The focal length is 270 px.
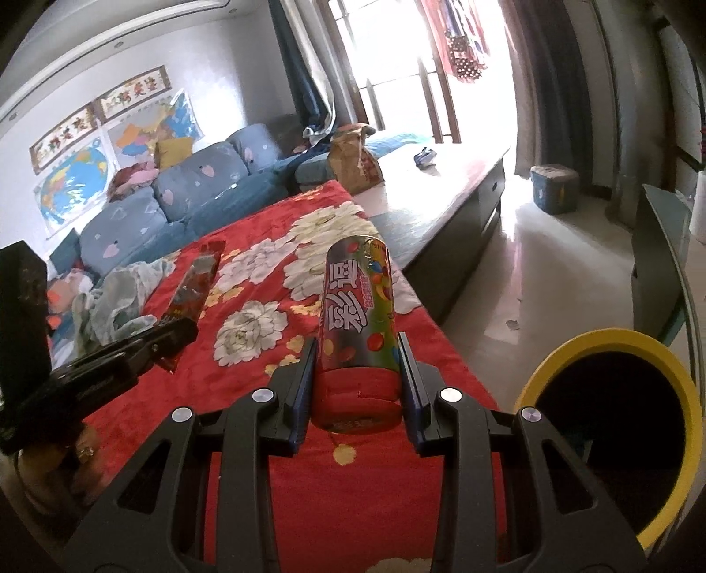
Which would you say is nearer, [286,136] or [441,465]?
[441,465]

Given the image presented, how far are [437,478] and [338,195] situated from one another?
1.880ft

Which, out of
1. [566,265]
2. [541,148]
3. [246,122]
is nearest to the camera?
[566,265]

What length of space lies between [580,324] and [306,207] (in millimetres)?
1007

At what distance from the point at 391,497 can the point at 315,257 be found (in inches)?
12.63

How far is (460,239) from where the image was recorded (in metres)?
0.843

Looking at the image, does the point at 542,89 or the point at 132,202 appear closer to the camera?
the point at 542,89

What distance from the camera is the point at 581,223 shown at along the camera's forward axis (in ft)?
3.759

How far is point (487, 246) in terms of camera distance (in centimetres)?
125.8

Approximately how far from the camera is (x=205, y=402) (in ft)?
0.773

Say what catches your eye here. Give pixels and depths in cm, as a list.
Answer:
- candy tube (355, 308): 10.8 cm

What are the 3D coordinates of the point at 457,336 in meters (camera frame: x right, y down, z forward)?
(0.370, 0.199, 0.907)

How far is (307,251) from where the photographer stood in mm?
419

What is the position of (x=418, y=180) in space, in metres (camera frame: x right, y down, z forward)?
(0.260, -0.401, 1.014)

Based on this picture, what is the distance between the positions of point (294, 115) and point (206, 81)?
119.4 centimetres

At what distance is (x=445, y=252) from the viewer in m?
0.753

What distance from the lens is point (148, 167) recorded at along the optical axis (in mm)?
1994

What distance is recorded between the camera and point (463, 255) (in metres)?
0.927
